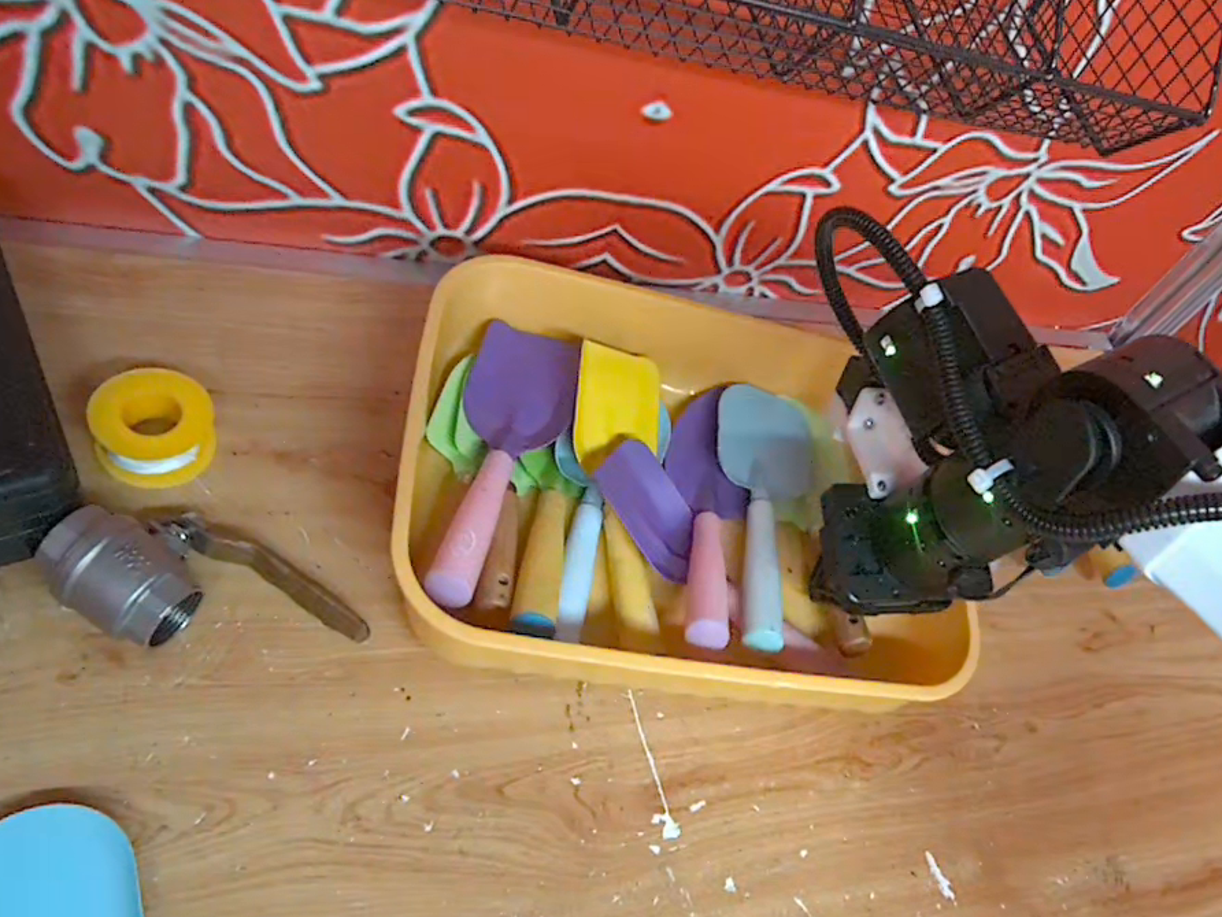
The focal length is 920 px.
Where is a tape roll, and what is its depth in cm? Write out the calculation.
Location: (151, 418)
Edge pixels: (146, 367), (156, 487)
Size in the image = √((156 - 146)² + (487 - 367)²) = 120 px
True size ≈ 6.3 cm
Depth = focal length · true size / size in the image = 920 · 6.3 / 120 = 48.3 cm
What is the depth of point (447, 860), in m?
0.461
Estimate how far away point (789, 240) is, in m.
0.746
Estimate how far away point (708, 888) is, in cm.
50.5
